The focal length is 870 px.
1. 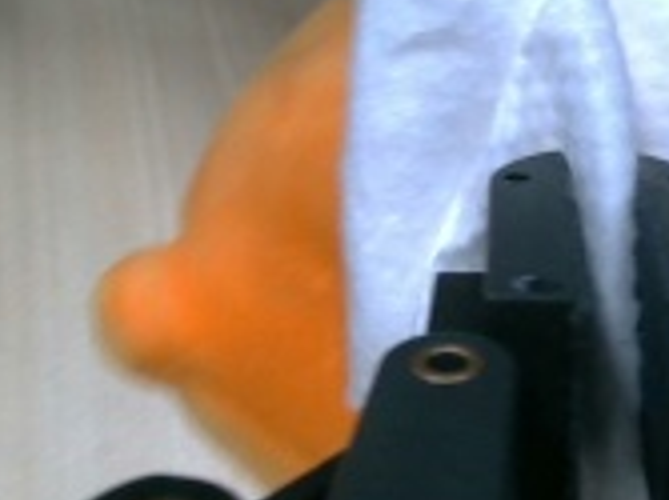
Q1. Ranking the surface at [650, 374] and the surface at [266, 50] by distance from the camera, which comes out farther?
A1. surface at [266, 50]

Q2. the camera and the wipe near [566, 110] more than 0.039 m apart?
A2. Yes

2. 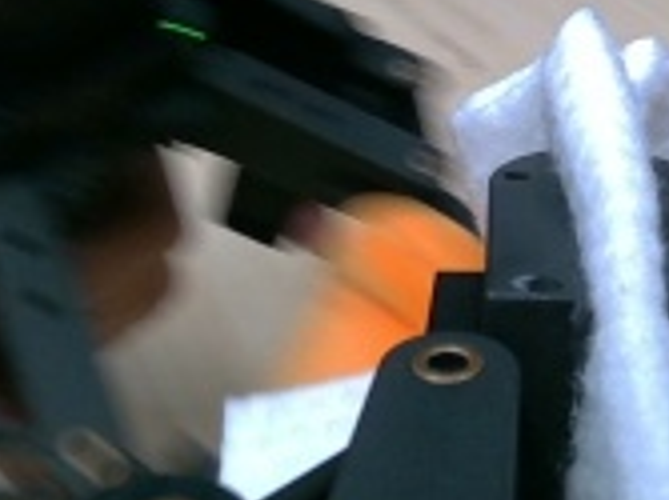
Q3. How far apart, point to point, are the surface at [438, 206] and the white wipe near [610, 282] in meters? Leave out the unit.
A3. 0.084

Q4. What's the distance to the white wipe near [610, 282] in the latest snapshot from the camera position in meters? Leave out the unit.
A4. 0.081

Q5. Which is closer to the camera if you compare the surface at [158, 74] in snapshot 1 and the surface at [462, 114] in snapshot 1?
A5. surface at [462, 114] in snapshot 1

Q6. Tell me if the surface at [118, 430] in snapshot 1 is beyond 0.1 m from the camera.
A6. Yes

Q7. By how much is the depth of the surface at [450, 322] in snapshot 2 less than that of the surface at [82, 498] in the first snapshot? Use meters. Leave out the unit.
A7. 0.116

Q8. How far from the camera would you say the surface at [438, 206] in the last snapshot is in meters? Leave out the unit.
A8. 0.164

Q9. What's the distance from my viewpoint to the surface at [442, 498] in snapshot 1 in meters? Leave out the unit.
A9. 0.056

